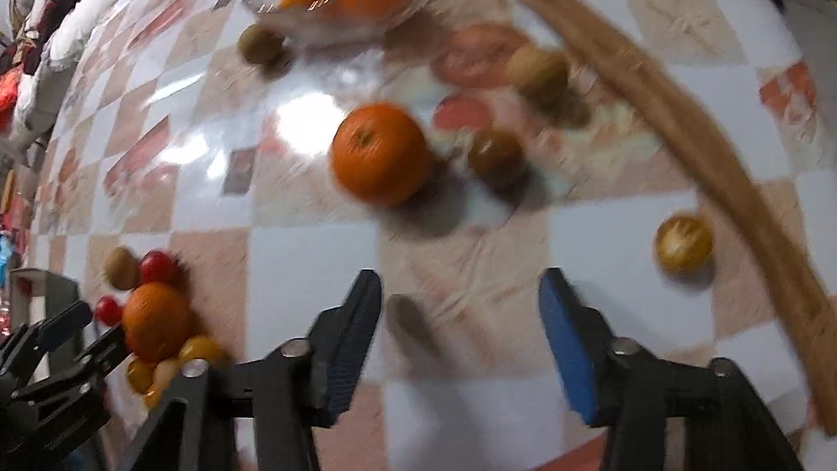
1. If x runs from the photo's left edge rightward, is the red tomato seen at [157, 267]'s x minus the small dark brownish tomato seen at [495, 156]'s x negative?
yes
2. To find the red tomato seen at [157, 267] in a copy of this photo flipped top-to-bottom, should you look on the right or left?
left
